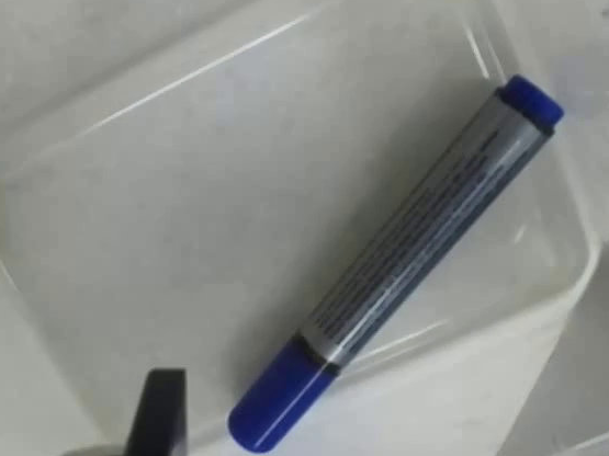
Teleop here, how wide is the blue marker so I can set the jaws? 0.7 inches
What depth does the camera see the blue marker at? 8.1 inches
